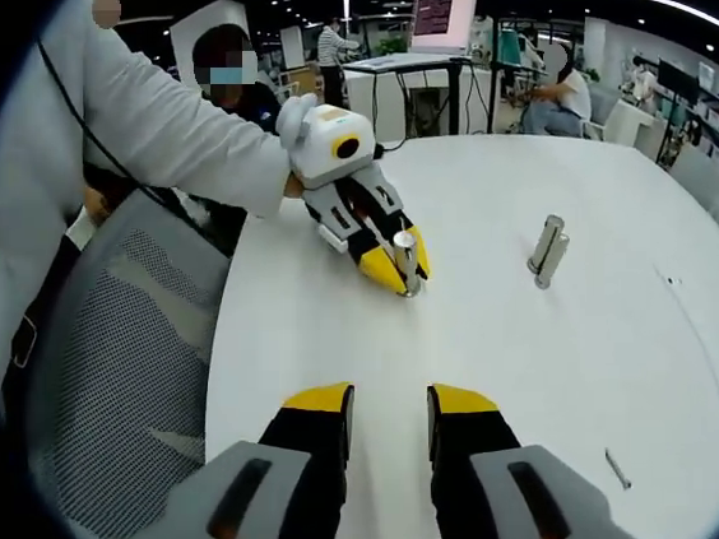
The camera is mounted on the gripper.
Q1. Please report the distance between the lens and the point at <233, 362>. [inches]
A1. I'd say 8.9 inches.

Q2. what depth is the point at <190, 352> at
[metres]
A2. I'd estimate 0.242 metres.

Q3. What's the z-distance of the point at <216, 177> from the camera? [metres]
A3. Its depth is about 0.265 metres.

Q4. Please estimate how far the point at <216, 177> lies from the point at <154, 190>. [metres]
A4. approx 0.088 metres

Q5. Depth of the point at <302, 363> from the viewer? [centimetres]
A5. Maybe 21.8 centimetres.

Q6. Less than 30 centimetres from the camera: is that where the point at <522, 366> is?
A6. yes

